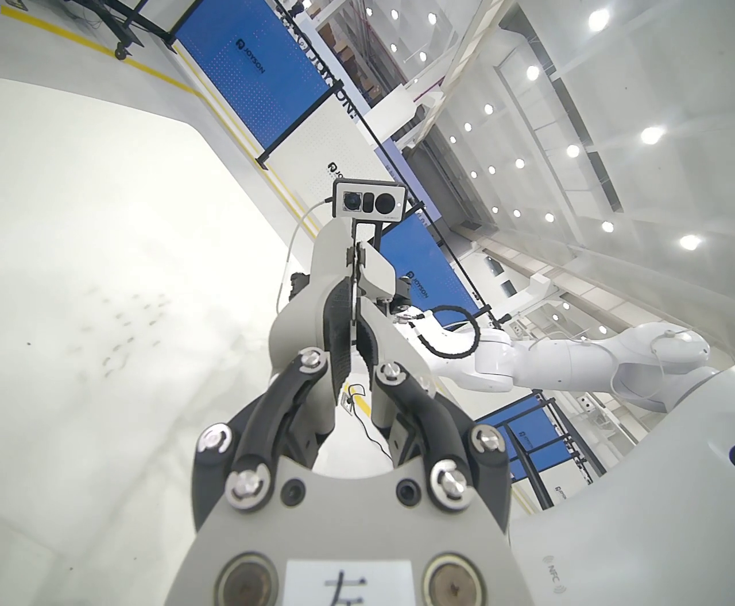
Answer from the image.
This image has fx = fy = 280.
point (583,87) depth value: 334.6 cm.
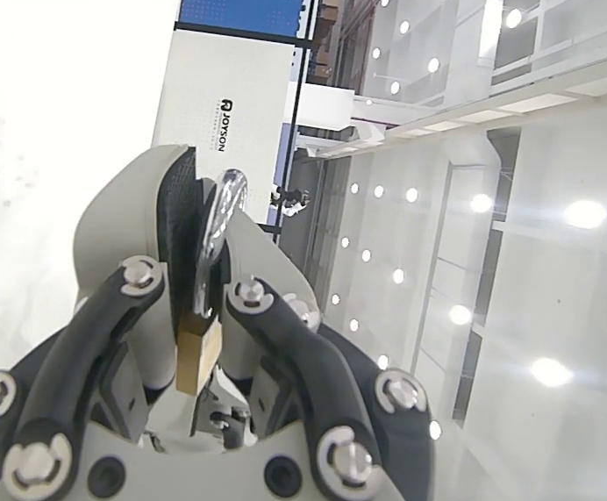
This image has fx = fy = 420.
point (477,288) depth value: 545.7 cm.
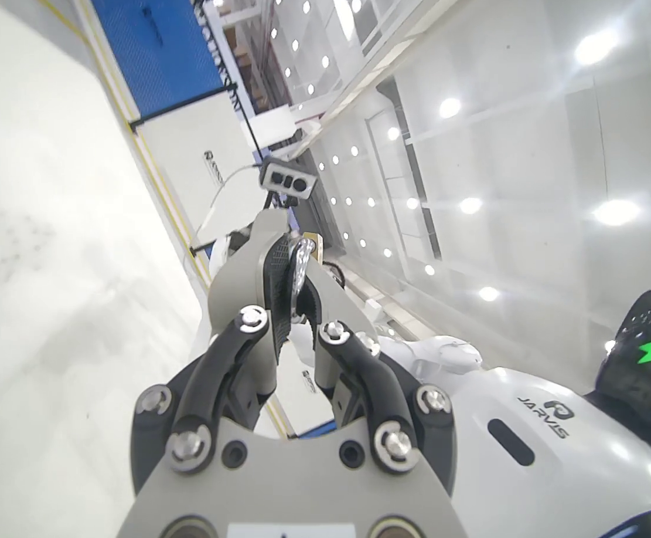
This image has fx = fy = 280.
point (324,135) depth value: 674.6 cm.
